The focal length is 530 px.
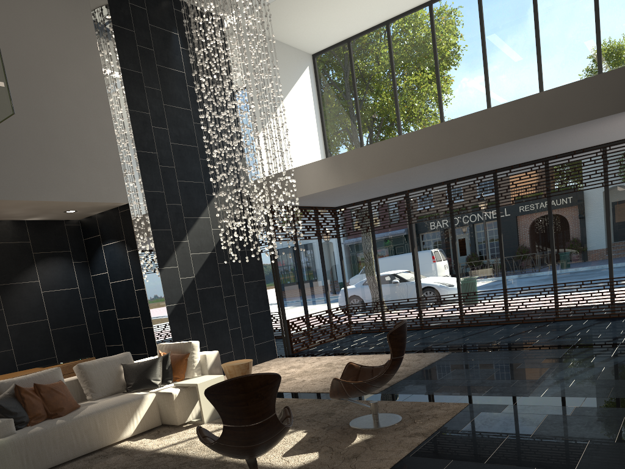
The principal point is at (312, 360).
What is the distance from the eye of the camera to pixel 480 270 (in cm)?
998

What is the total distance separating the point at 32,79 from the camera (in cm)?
636

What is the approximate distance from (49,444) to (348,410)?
2890 millimetres

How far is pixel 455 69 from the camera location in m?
9.46

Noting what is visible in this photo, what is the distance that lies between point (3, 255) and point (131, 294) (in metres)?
1.73

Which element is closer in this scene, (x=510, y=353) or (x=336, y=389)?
(x=336, y=389)

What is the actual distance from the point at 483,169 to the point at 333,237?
11.1ft

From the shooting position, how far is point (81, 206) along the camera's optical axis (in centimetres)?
711

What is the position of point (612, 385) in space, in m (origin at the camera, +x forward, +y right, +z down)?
(5.00, 2.85, 0.23)

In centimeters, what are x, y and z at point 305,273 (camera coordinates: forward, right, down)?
(1066, -14, -176)

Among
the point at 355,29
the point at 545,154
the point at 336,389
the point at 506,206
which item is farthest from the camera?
the point at 355,29

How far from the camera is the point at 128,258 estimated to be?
7667 mm

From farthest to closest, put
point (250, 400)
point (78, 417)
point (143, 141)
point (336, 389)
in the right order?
1. point (143, 141)
2. point (78, 417)
3. point (336, 389)
4. point (250, 400)

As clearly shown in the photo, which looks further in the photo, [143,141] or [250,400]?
[143,141]

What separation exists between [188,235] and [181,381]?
319cm

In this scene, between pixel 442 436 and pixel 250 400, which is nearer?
pixel 250 400

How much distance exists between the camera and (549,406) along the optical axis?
15.3ft

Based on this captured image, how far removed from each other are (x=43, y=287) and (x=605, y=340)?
7.96 meters

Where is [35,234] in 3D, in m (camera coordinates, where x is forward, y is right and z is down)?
(7.63, -4.01, -1.84)

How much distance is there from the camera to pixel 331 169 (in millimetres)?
8740

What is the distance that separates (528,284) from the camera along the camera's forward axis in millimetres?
9532

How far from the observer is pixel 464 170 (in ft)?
29.5

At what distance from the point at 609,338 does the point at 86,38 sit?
26.5 ft
